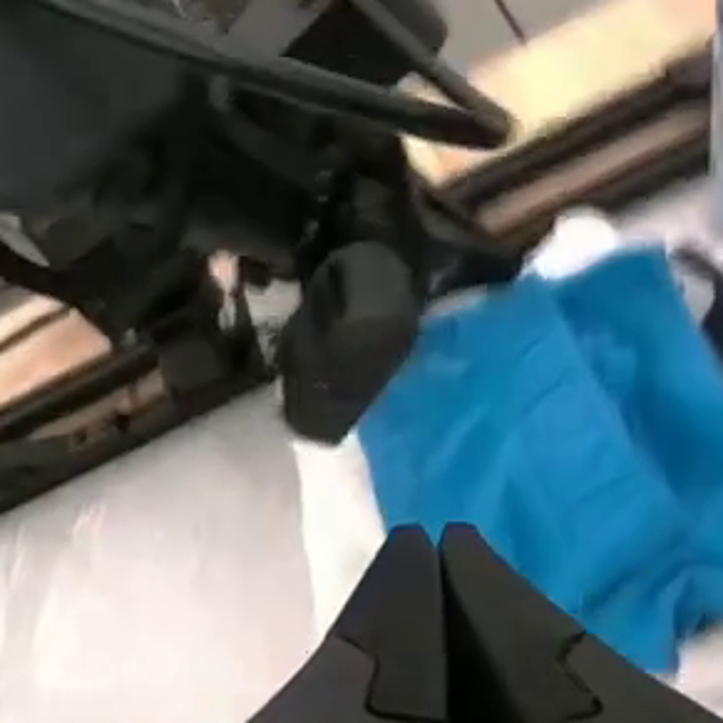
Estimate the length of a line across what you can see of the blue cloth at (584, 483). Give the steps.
Physical size ~ 15.0 cm
Opposite edges: (472, 306), (682, 638)
Apparent size = sqrt((682 - 472)**2 + (638 - 306)**2) = 393 px
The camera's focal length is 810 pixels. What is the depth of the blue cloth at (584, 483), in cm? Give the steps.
Depth = focal length * physical size / apparent size = 810 * 15.0 / 393 = 30.9 cm
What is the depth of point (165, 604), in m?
0.434
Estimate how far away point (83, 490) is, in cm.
49.5
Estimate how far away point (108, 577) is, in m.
0.455
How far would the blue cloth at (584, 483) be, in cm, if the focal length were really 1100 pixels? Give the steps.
Depth = focal length * physical size / apparent size = 1100 * 15.0 / 393 = 42.0 cm
